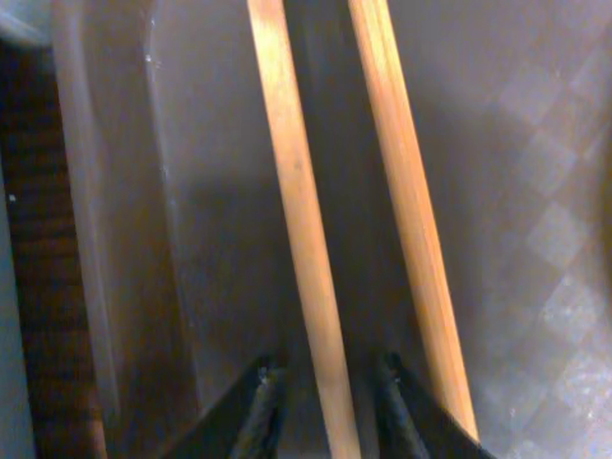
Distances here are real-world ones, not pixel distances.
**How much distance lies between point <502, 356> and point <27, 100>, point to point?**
12.2 cm.

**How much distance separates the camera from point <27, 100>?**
9.4 cm.

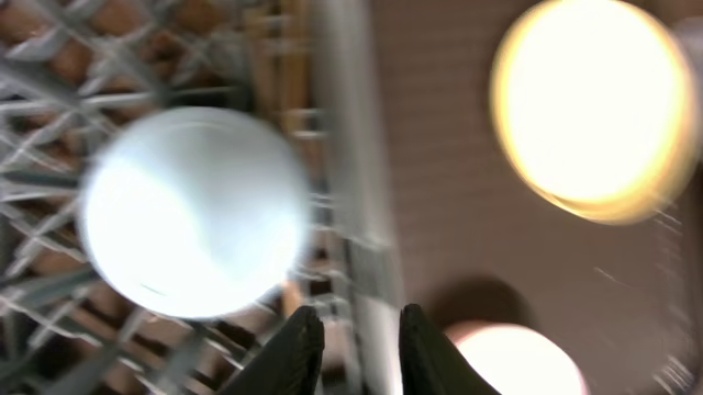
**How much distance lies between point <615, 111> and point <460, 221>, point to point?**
17.9 cm.

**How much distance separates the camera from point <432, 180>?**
28.1 cm.

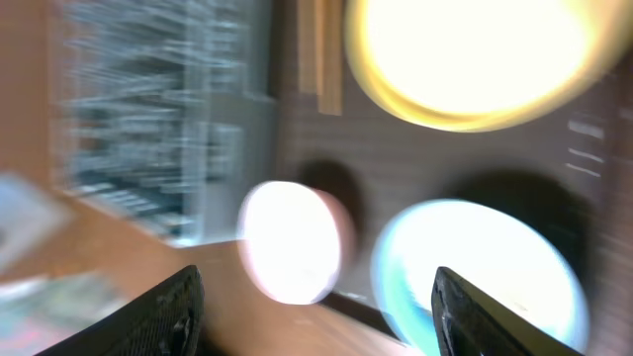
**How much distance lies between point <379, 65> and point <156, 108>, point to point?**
41.2 cm.

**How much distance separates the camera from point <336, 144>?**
33.0 cm.

